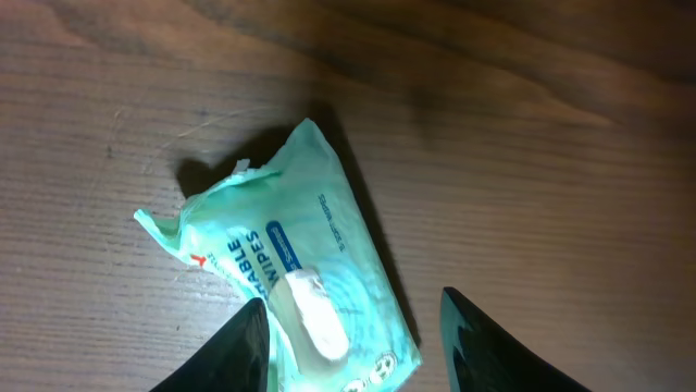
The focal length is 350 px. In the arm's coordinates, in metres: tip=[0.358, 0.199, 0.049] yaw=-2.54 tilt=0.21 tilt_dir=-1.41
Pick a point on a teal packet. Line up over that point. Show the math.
Teal packet: at (269, 230)
Where the gripper would land: (339, 286)
Gap right in the image ~ -0.022 m
Gap up in the image ~ 0.020 m
Image right, in the arm's axes = (cos(yaw), sin(yaw)) = (cos(-2.54), sin(-2.54)) = (-0.824, -0.566)
Image up, in the arm's axes = (-sin(yaw), cos(yaw)) = (0.566, -0.824)
Move = gap right * image right + gap up * image up = -0.022 * (-0.824, -0.566) + 0.020 * (0.566, -0.824) = (0.029, -0.004) m
New position = tip + move = (0.358, 0.199) + (0.029, -0.004) = (0.387, 0.195) m
Length of the move = sqrt(0.029**2 + (-0.004)**2) = 0.029 m
Lined up before the move (within 0.02 m)? 0.029 >= 0.02, so no
